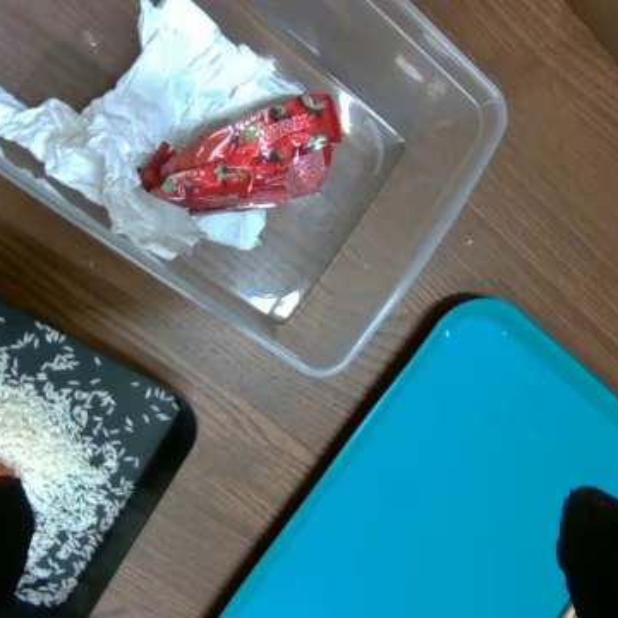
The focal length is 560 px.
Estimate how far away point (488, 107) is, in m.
0.30
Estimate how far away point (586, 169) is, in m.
0.43
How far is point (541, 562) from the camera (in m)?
0.46
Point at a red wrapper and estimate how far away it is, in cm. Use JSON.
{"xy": [254, 165], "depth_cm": 31.0}
